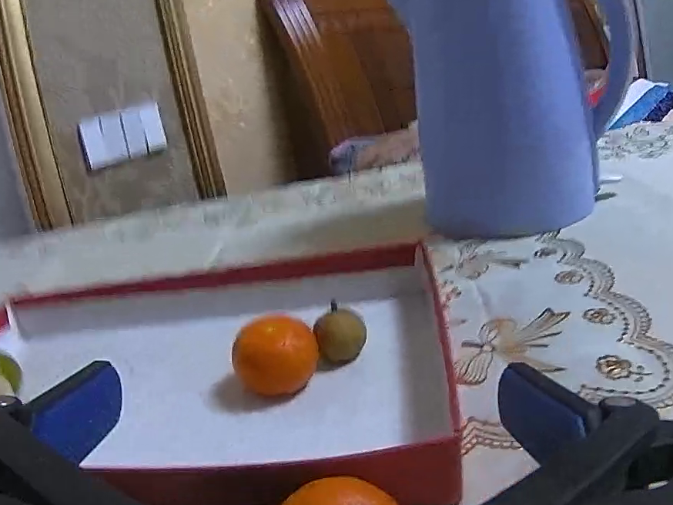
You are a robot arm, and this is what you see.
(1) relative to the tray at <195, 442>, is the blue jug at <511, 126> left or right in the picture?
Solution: Right
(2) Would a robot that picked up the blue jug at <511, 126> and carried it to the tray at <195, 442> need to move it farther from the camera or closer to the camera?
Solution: Closer
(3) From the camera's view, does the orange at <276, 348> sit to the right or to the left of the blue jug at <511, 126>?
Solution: Left
